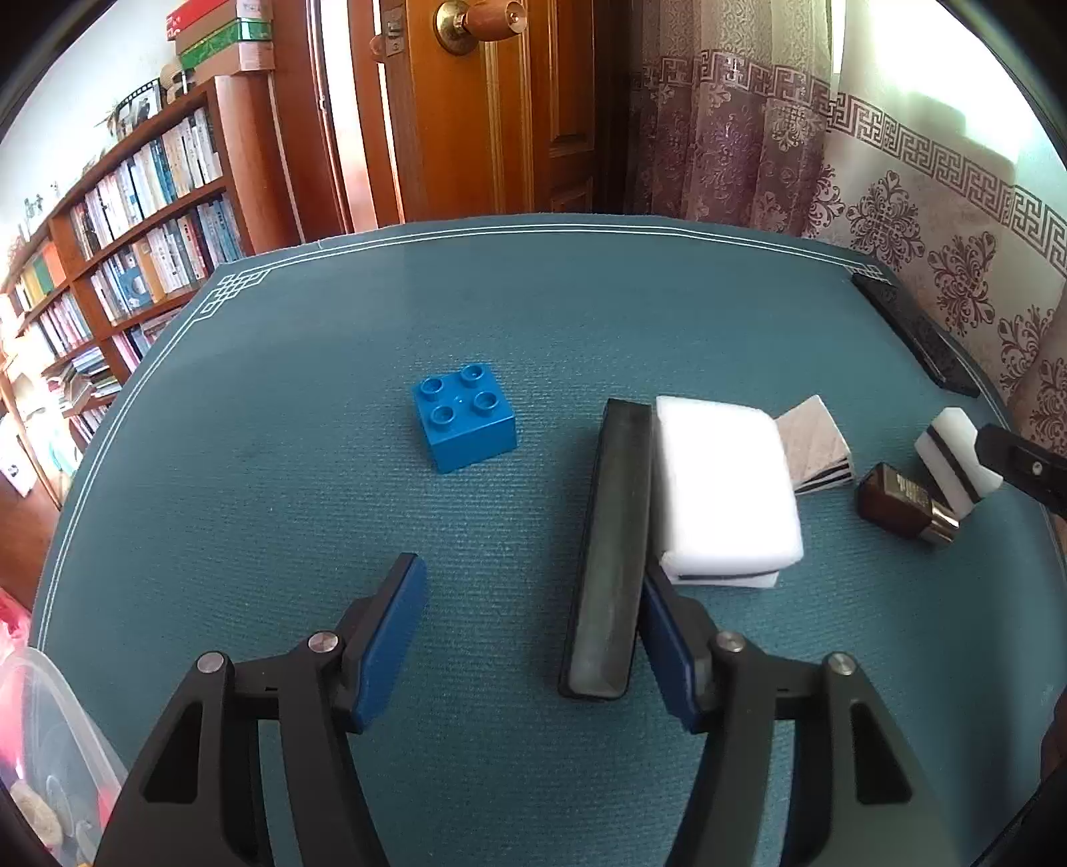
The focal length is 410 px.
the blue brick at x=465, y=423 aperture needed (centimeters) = 3.2
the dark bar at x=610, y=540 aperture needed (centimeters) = 1.7
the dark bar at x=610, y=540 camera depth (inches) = 4.1
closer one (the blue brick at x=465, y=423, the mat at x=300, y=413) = blue brick
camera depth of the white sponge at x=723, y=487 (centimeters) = 11.2
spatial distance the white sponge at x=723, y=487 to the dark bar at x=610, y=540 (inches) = 1.6
